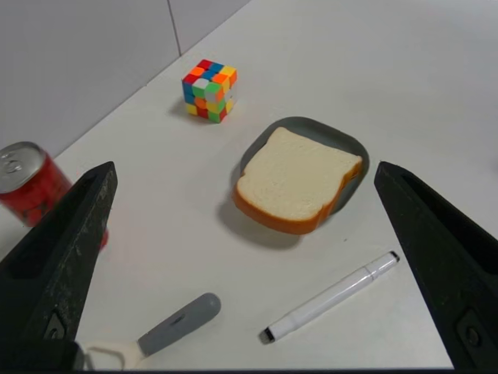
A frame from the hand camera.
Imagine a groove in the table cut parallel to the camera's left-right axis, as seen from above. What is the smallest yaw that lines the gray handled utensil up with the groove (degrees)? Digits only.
22

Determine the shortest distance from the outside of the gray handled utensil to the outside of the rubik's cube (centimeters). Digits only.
24

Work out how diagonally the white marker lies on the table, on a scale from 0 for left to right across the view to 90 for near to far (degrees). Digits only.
30

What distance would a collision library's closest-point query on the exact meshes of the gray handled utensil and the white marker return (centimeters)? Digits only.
5

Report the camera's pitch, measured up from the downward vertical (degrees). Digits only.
34

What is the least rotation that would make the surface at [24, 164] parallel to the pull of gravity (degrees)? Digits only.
84

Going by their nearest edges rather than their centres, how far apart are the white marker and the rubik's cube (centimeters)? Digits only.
26

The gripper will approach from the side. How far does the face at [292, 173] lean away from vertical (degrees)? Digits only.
80

